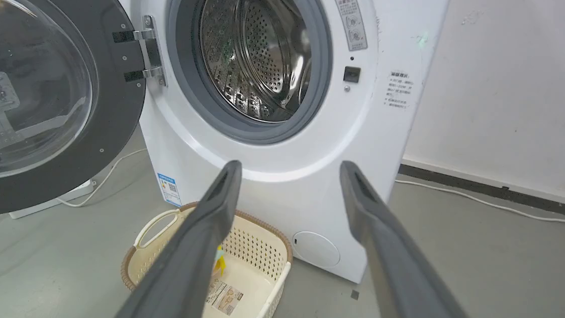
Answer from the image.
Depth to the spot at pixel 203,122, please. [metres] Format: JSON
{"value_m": 0.547}
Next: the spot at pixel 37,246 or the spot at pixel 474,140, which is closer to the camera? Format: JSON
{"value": "spot at pixel 37,246"}
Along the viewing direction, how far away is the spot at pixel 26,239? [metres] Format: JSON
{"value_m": 0.686}
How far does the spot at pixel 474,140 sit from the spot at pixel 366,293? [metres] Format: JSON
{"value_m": 0.608}
